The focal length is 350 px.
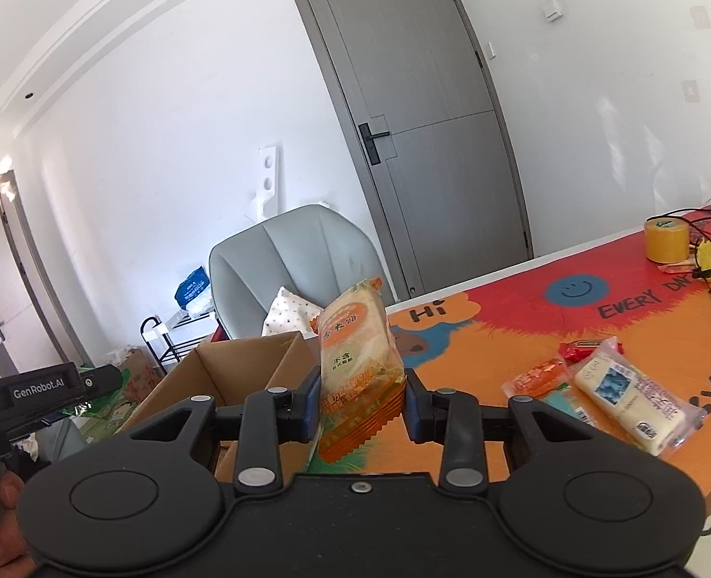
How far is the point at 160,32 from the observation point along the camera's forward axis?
1488mm

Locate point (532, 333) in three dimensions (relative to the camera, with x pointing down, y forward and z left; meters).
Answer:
(0.052, 0.375, -0.205)

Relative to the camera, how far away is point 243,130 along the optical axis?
174.7cm

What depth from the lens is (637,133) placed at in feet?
2.32

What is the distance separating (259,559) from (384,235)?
76.47 inches

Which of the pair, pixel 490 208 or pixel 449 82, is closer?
pixel 449 82

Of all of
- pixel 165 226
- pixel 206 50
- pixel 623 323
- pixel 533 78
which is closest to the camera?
pixel 623 323

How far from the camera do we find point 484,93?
1.63 metres

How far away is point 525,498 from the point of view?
4.7 centimetres

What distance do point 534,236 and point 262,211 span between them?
4.979 feet

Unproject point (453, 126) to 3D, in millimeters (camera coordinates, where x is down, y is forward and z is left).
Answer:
(-876, 1713, -526)

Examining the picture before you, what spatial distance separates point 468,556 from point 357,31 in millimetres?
2056

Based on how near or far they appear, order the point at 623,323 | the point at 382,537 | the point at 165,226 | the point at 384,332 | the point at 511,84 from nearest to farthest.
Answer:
the point at 382,537 < the point at 384,332 < the point at 623,323 < the point at 511,84 < the point at 165,226

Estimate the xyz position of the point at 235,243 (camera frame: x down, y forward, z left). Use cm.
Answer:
(-12.6, 93.6, 33.2)

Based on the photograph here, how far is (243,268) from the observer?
91.2cm

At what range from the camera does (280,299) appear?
2.978 ft

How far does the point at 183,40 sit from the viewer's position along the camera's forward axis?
5.001 ft

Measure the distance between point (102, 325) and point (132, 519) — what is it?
294.7 centimetres

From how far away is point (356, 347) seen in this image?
134mm

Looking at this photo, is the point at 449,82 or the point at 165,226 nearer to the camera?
the point at 449,82

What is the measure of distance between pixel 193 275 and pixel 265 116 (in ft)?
3.32

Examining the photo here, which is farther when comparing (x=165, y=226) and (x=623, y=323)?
(x=165, y=226)

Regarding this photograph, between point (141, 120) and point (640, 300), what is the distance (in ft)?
7.88
